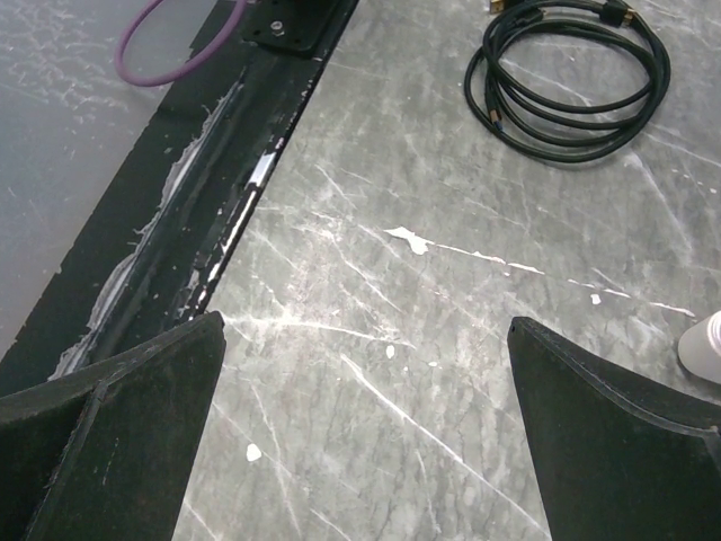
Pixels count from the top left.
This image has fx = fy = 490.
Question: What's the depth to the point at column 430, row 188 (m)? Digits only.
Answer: 0.369

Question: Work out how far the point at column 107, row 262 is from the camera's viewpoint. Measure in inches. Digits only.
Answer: 14.5

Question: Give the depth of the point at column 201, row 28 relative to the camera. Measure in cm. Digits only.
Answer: 45.8

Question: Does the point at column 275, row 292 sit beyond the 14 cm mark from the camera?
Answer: Yes.

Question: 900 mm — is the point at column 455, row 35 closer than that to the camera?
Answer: Yes.

